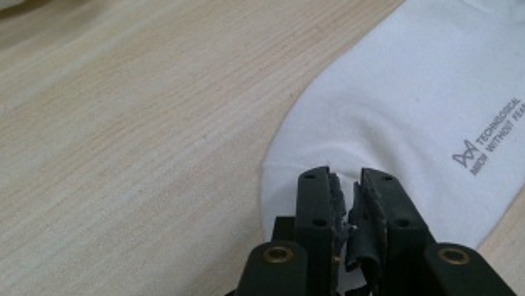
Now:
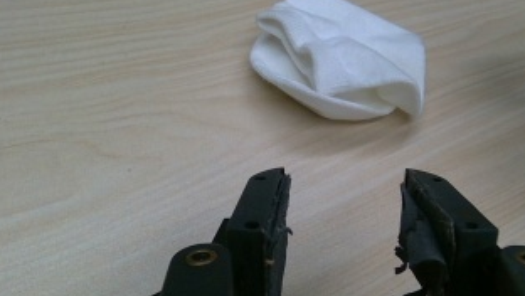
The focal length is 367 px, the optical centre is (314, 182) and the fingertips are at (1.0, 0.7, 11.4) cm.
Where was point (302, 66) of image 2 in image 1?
out of view
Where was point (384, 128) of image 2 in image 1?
[51, 15]
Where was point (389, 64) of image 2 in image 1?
out of view
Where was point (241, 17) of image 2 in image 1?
out of view
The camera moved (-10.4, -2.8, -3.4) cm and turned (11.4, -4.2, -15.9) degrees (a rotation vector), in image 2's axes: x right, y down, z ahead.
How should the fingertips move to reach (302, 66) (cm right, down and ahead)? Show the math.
In image 1: out of view, so can't triangulate
Depth ≈ 16.9 cm
Right of the camera = (x - centre x) * depth / focal length = (302 - 314) * 16.9 / 367 = -0.6 cm
Down from the camera = (y - centre y) * depth / focal length = (66 - 182) * 16.9 / 367 = -5.3 cm
From the fingertips = (right, down, depth) - fingertips = (-0.6, -5.3, 16.9) - (1.0, 0.7, 11.4) = (-1.6, -6.0, 5.5) cm
Is that point where the fingertips would close? no
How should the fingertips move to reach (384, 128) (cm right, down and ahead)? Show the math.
In image 1: (51, 15)
Lens distortion: small
Corrected for the turn = (51, 15) rotated by (-11.4, 4.2, 15.9) degrees = (147, 48)
Shift in x = 147 - 384 = -237 px
Pixels from centre = 147 - 314 = -167 px
Depth = (focal length * move right - pixels from centre * move ahead) / shift = (367 * (-10.4) - (-167) * (-3.4)) / (-237) = (-3816.8 - 567.8) / (-237) = -4384.6 / (-237) = 18.5 cm
Right of the camera = (x - centre x) * depth / focal length = (384 - 314) * 18.5 / 367 = 3.5 cm
Down from the camera = (y - centre y) * depth / focal length = (128 - 182) * 18.5 / 367 = -2.7 cm
From the fingertips = (right, down, depth) - fingertips = (3.5, -2.7, 18.5) - (1.0, 0.7, 11.4) = (2.5, -3.4, 7.1) cm
Is that point where the fingertips would close? no
